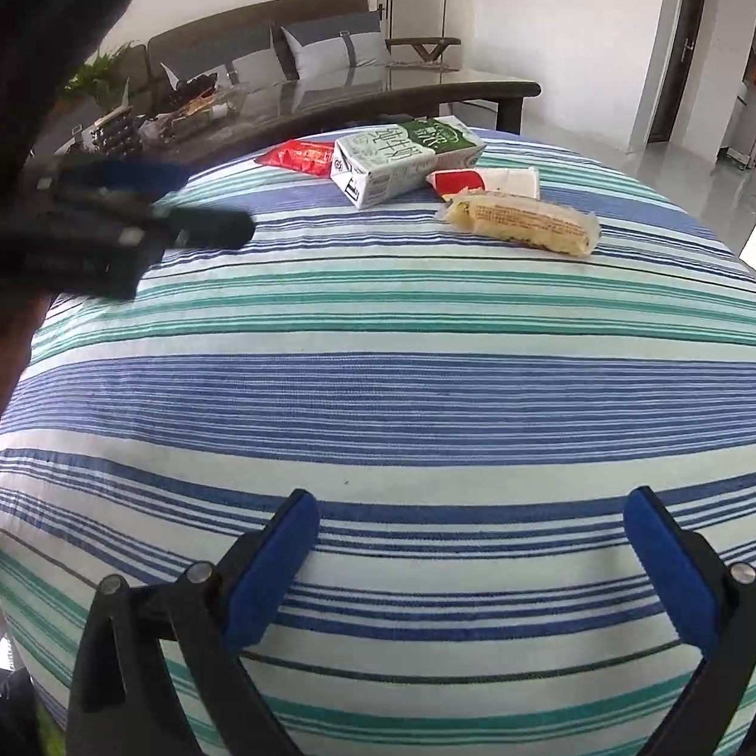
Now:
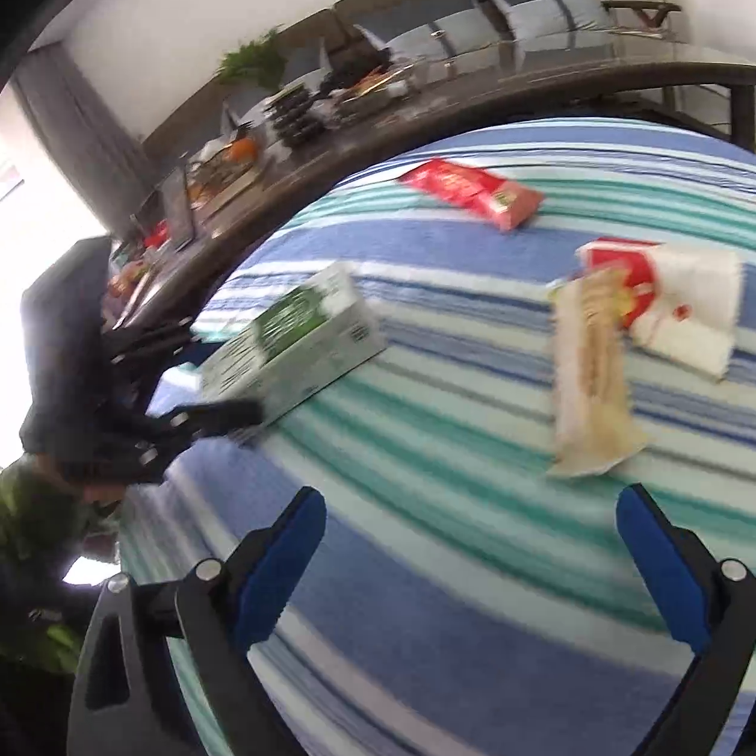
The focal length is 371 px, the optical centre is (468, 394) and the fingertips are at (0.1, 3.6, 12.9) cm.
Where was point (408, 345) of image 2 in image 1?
[310, 245]
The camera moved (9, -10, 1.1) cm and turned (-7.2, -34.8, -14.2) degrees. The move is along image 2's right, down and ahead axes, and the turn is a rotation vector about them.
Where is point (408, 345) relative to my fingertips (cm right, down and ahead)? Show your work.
Same point in image 1: (310, 245)
Lens distortion: too large to triangulate
Estimated depth ~ 19.4 cm
Right of the camera = (x - centre x) * depth / focal length = (408 - 468) * 19.4 / 371 = -3.1 cm
Down from the camera = (y - centre y) * depth / focal length = (345 - 394) * 19.4 / 371 = -2.6 cm
Offset = (right, down, depth) - fingertips = (-3.1, -2.6, 19.4) - (0.1, 3.6, 12.9) = (-3.2, -6.2, 6.5) cm
Is that point where the fingertips would close? no
